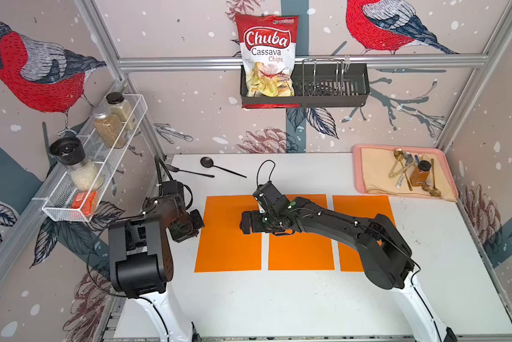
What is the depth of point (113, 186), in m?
0.963
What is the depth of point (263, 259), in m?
0.938
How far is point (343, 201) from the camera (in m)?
1.082
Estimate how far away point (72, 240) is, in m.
0.774
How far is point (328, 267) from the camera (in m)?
0.920
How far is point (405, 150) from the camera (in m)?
1.216
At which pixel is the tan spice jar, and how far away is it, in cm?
(119, 105), 81.5 cm
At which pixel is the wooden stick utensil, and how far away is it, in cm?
(433, 186), 110.5 cm
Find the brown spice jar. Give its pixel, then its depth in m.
(107, 126), 0.761 m
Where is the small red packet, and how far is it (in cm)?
(83, 201), 64.4 cm
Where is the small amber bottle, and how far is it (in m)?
(419, 176), 1.068 m
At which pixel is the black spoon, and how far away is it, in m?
(206, 161), 1.186 m
